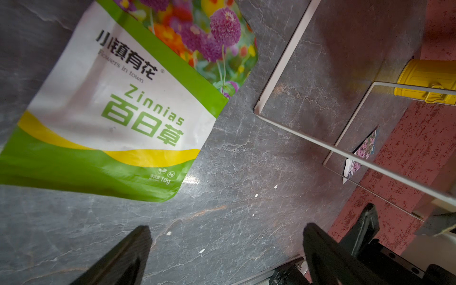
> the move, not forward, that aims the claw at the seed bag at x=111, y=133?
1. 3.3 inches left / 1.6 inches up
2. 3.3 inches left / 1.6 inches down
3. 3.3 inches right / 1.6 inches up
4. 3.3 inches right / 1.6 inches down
1
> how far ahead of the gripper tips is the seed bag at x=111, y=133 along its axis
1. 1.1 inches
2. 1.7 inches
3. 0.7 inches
2
